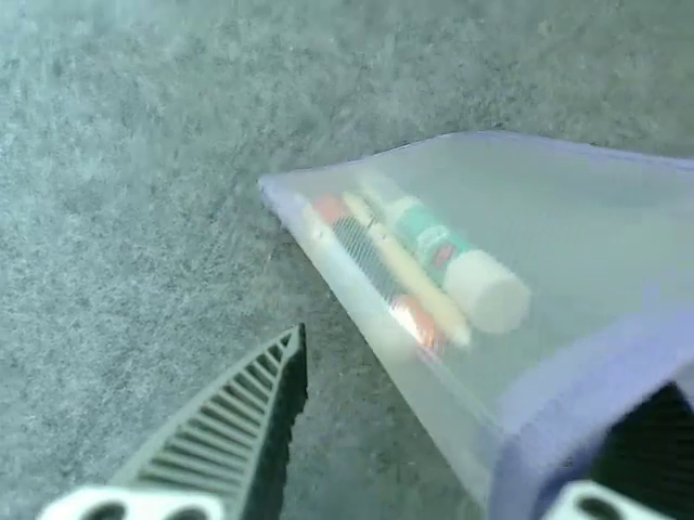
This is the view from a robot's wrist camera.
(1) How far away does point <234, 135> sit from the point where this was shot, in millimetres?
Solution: 268 mm
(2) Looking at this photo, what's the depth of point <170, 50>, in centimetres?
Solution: 26.2 cm
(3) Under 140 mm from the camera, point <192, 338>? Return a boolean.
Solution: false
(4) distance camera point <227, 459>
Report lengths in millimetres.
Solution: 85 mm
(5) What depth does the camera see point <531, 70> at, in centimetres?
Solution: 30.4 cm
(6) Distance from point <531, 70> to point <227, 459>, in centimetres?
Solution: 29.9 cm
